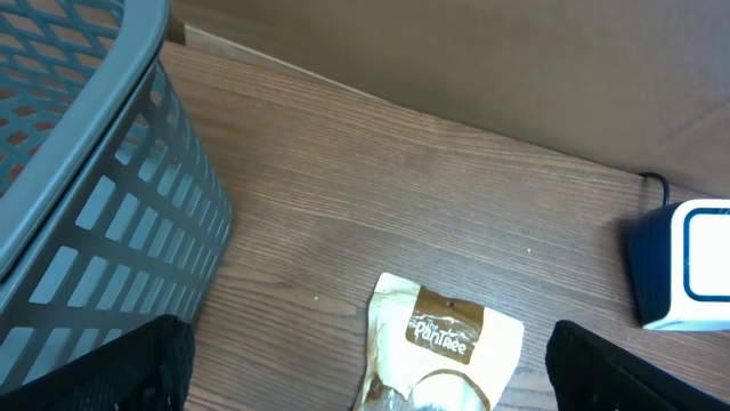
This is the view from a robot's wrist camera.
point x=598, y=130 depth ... 16 inches
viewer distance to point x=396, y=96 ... 20 inches
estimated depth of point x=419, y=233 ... 17 inches
